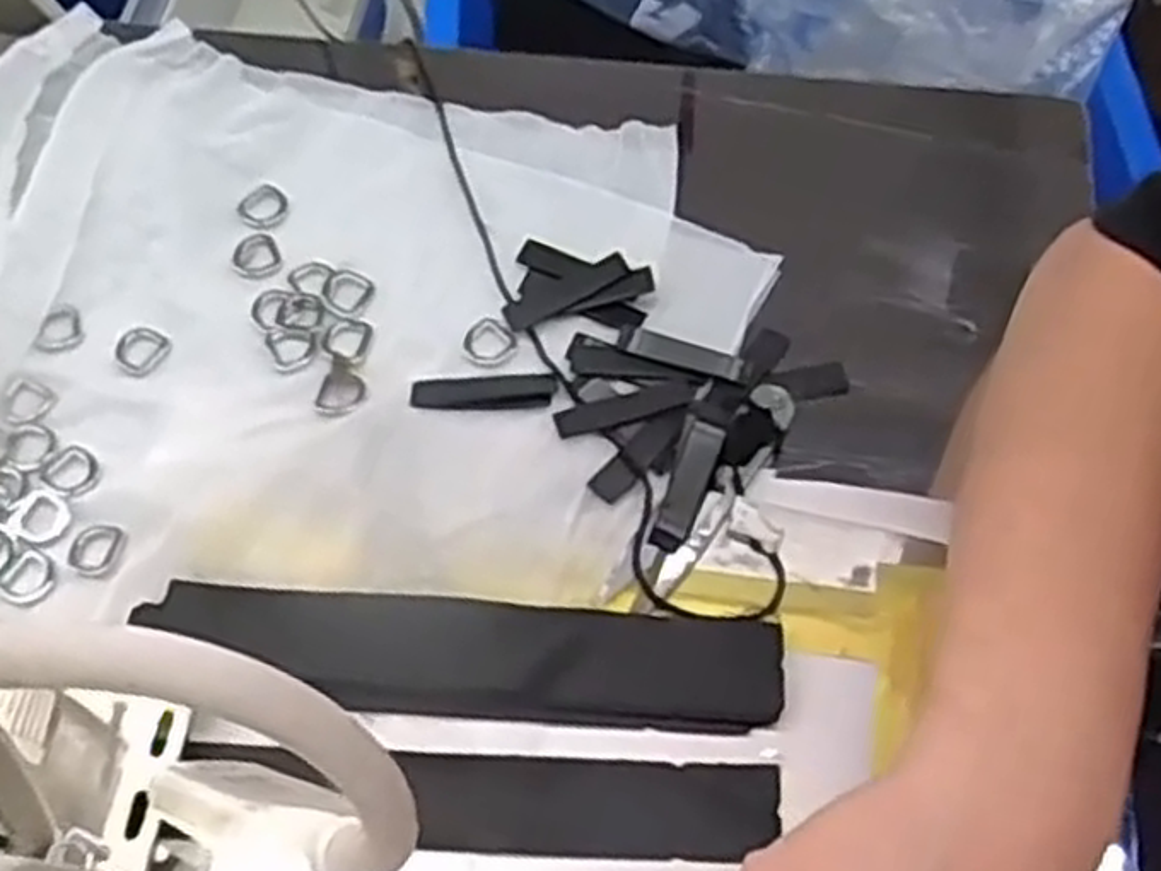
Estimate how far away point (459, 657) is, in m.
0.393
